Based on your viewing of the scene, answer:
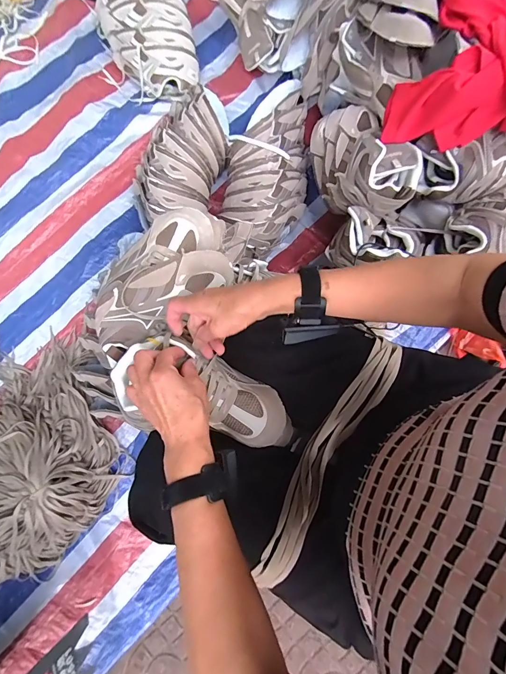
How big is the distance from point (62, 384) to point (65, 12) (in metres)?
0.964

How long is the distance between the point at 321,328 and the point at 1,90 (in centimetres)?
105.8

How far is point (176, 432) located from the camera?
36.2 cm

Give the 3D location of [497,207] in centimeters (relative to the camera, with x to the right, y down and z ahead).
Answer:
(40.5, -21.7, 58.2)

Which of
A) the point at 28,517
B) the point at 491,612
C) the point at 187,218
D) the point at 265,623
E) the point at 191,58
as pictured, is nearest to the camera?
the point at 491,612

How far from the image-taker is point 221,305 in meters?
0.388

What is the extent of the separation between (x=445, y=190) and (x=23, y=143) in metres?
0.973

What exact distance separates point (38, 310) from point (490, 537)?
907 mm

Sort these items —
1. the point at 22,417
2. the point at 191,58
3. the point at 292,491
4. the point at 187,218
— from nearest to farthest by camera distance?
the point at 292,491 < the point at 187,218 < the point at 22,417 < the point at 191,58

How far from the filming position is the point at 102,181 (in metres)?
0.846

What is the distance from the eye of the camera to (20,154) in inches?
32.68

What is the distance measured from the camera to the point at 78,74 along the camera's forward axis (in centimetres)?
86.3

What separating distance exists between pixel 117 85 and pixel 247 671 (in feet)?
3.764

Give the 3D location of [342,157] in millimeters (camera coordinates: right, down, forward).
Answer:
(170, -346, 658)

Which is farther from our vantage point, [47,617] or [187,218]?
[47,617]

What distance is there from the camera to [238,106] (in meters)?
0.887

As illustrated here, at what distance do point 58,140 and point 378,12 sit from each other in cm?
75.9

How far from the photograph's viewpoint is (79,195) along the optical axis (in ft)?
2.745

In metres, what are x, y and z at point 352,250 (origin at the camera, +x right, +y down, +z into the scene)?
(0.183, -0.161, 0.642)

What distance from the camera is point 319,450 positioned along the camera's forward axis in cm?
48.8

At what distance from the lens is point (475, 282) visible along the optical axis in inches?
13.14

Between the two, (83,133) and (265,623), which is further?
(83,133)

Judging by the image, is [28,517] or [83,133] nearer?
[28,517]
